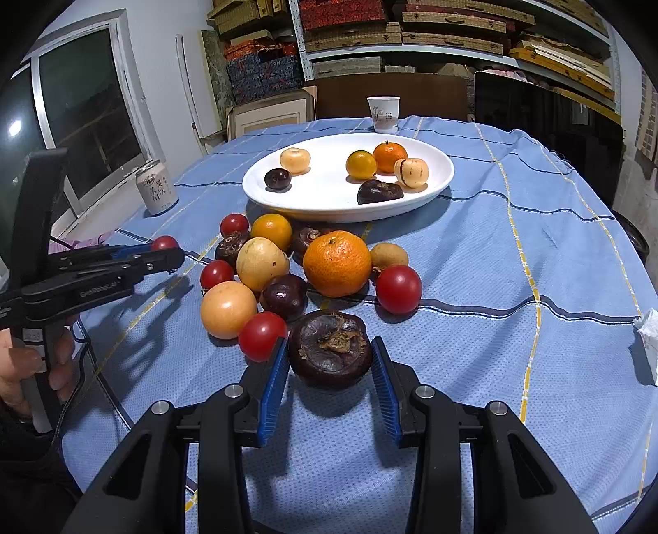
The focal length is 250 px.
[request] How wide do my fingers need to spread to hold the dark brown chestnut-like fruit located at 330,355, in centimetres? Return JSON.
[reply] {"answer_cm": 3.8}
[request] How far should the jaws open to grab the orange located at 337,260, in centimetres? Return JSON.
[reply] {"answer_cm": 4.5}
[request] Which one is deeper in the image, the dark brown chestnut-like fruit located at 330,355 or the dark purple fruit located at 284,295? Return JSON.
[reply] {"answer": "dark purple fruit"}
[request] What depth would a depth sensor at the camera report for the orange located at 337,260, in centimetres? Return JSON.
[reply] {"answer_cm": 15.8}
